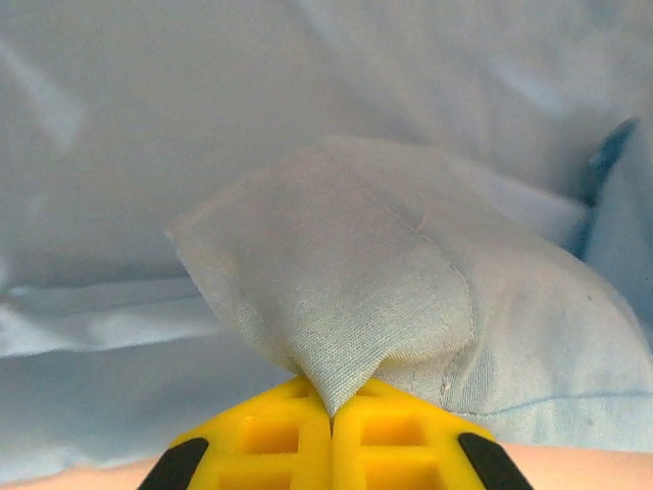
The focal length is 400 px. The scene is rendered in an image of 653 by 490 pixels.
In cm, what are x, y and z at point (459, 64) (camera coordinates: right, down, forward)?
(9.4, -12.7, 28.3)

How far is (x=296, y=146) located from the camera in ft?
0.799

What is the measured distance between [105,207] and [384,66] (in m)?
0.192

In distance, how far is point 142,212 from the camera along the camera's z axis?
0.710 feet

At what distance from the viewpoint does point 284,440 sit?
73 mm

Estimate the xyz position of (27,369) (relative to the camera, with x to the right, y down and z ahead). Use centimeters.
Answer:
(-14.6, 6.1, 19.4)

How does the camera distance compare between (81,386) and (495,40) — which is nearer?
(81,386)

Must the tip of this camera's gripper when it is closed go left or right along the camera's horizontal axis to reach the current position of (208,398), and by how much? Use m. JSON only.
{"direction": "left", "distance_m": 0.065}

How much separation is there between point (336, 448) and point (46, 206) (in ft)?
0.693

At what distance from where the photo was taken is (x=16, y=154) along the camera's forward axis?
0.204 metres

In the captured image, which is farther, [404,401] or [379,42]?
[379,42]

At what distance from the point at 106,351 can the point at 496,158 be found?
0.885 ft

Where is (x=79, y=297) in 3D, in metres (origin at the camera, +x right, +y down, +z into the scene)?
(-0.126, 0.027, 0.202)

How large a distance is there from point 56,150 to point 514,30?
0.318m

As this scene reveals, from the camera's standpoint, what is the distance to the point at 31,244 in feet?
0.659

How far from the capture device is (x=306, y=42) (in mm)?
254

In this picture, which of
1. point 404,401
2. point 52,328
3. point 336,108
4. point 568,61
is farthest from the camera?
point 568,61

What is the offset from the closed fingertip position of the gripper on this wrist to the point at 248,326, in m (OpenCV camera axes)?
(-0.020, -0.016, 0.001)

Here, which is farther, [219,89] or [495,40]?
[495,40]

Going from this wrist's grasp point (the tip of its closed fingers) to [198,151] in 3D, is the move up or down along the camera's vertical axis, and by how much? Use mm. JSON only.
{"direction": "up", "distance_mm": 88}

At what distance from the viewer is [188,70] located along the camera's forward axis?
23.2cm

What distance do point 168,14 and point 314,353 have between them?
0.238m

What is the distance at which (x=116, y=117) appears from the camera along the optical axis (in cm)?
21.9

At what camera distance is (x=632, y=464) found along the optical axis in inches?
11.03

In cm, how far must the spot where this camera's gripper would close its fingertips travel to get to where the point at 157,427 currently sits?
15.5

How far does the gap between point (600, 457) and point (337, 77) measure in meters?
0.314

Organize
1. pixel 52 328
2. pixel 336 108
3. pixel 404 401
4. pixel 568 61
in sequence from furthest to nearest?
pixel 568 61 → pixel 336 108 → pixel 52 328 → pixel 404 401
